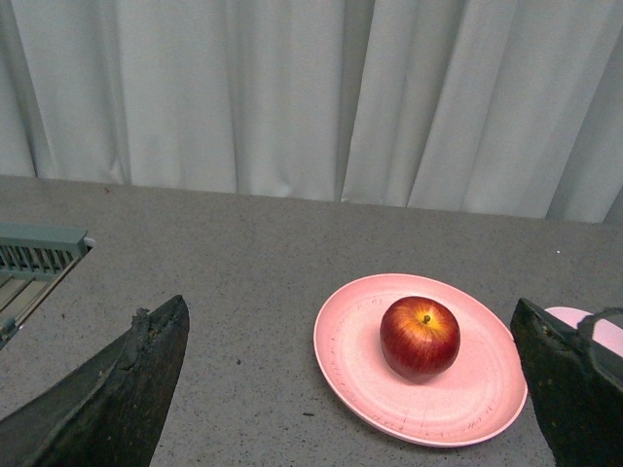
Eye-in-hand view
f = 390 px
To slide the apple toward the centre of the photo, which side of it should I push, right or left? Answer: right
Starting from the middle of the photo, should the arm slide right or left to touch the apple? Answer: right
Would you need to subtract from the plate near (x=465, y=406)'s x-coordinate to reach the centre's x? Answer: yes
